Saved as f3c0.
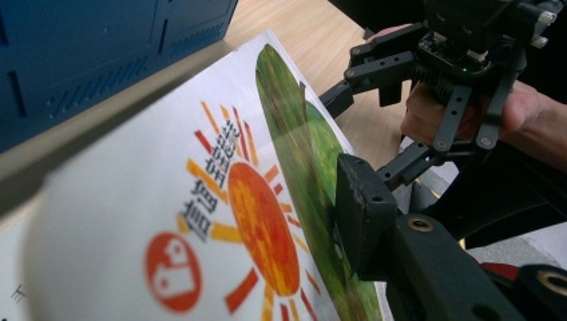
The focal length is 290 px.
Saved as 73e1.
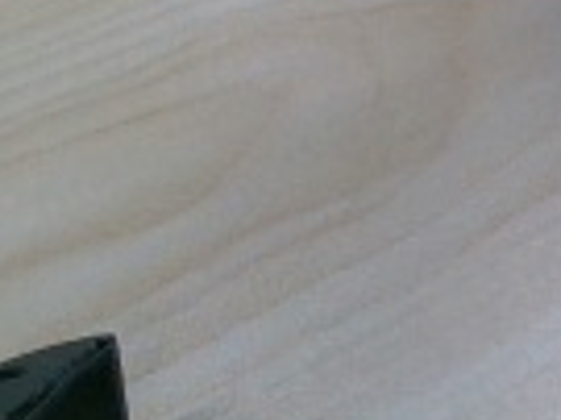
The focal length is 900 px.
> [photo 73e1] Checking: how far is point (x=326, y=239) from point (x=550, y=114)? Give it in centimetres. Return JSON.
{"value_cm": 3.5}
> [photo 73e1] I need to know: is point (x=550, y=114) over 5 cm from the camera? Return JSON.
{"value": true}
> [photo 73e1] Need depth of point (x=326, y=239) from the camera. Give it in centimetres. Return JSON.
{"value_cm": 11.5}
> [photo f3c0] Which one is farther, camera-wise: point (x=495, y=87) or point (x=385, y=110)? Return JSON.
{"value": "point (x=385, y=110)"}
